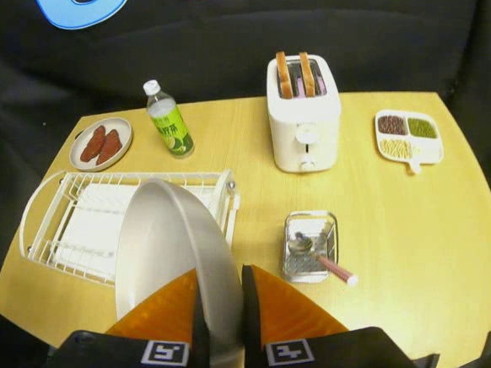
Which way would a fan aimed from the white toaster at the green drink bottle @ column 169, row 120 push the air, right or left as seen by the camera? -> left
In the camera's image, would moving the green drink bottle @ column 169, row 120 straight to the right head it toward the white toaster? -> yes
